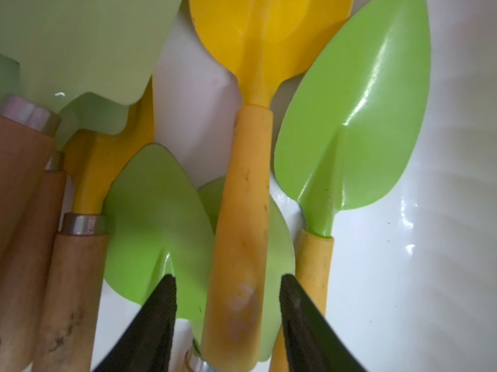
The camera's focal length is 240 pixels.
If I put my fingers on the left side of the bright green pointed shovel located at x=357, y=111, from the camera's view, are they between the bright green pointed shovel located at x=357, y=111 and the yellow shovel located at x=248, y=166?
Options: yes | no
yes

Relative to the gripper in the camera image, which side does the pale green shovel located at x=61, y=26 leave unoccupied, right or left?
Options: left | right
right

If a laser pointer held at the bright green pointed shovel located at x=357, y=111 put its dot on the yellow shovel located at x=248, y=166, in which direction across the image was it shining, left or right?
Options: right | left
left

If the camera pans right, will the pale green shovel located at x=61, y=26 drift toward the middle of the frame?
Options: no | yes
no

